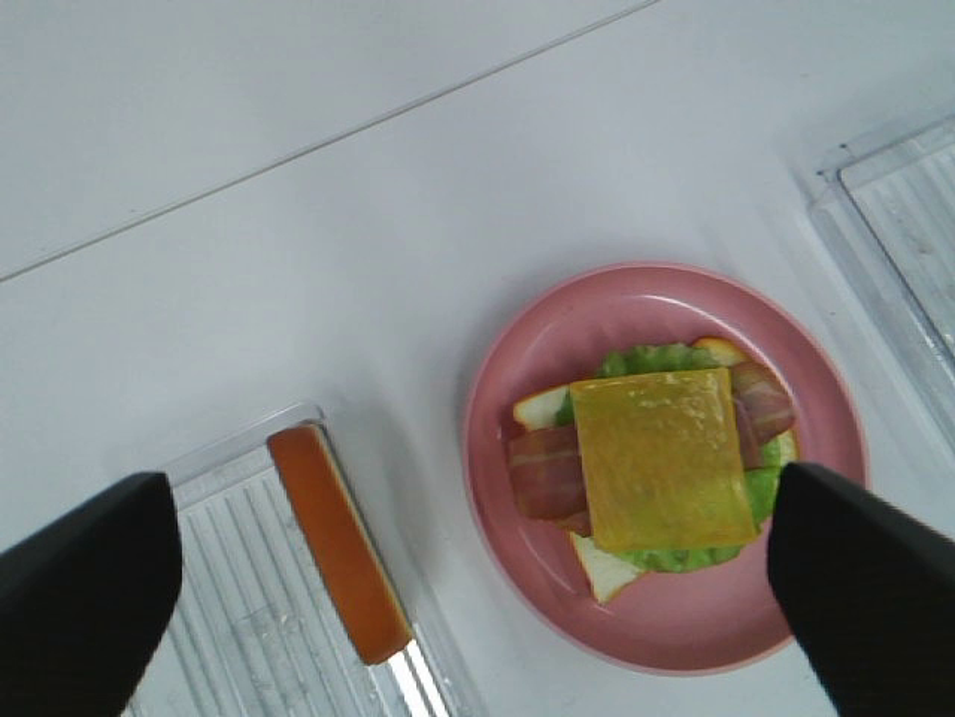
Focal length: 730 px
The side-to-side move that centers the gripper on the yellow cheese seen at <658, 439> is 97 mm right.
Only counting the approach direction, the yellow cheese seen at <658, 439> is forward of the fingertip plane by 228 mm.
